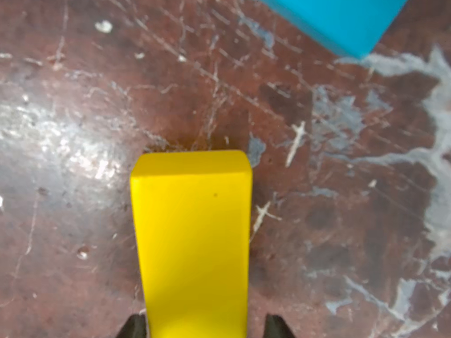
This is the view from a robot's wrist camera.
(1) does the long yellow block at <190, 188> fall within 98 mm of gripper tips
(yes/no)
Solution: yes
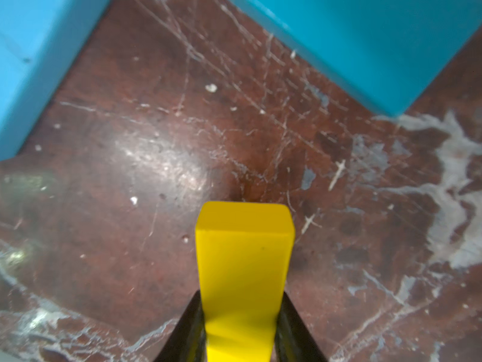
(2) does the long yellow block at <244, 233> fall within 30 mm of gripper tips
(yes/no)
Solution: no
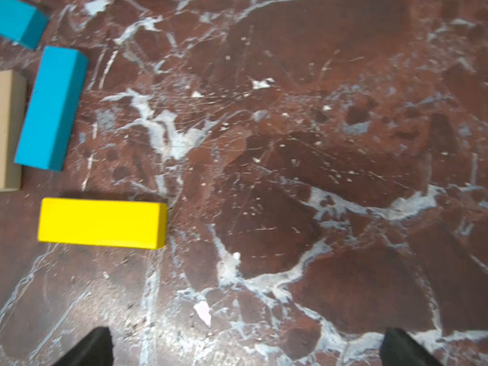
(3) does the tan bar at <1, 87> fall within 340 mm of gripper tips
(yes/no)
Solution: yes
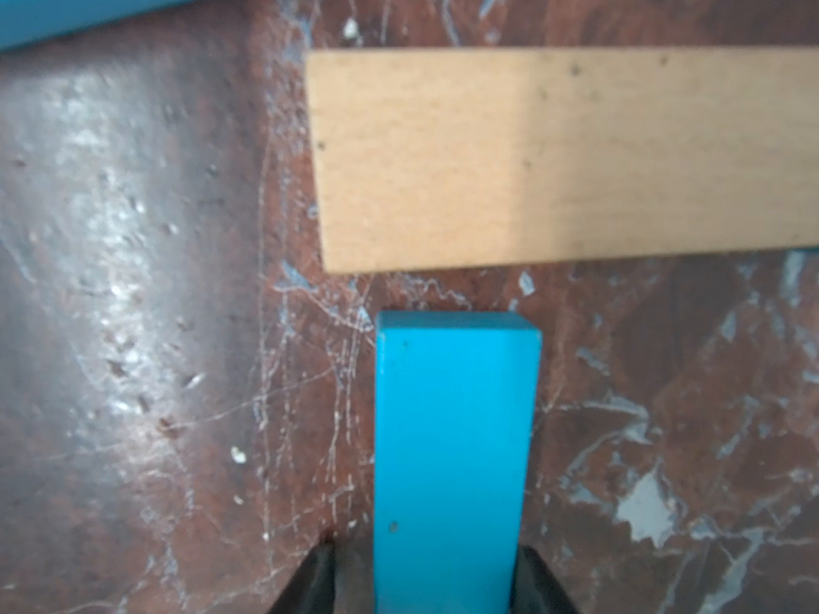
(4) does the light-blue block at <454, 363> fall within 74 mm of gripper tips
(yes/no)
Solution: yes
